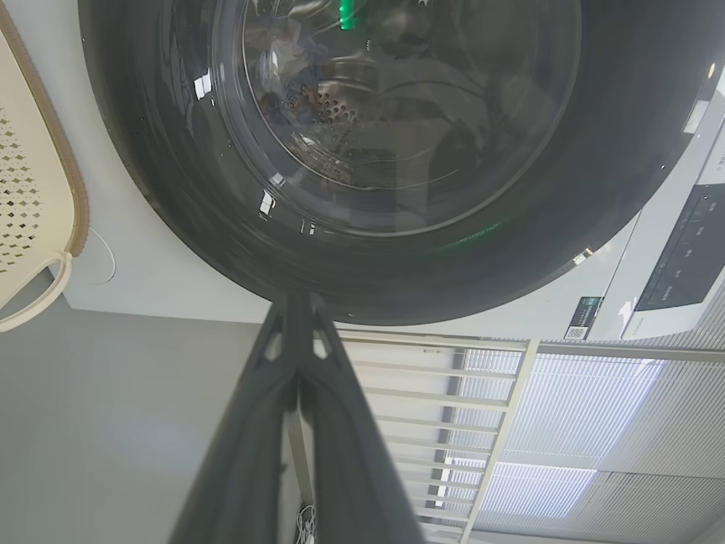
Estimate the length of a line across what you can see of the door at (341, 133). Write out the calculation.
True size ≈ 44.2 cm
Endpoints: (111, 133), (681, 133)
Size in pixels = 681 − 111 = 570 px
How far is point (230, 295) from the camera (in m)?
0.48
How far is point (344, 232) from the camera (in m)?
0.39
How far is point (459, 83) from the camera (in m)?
0.33
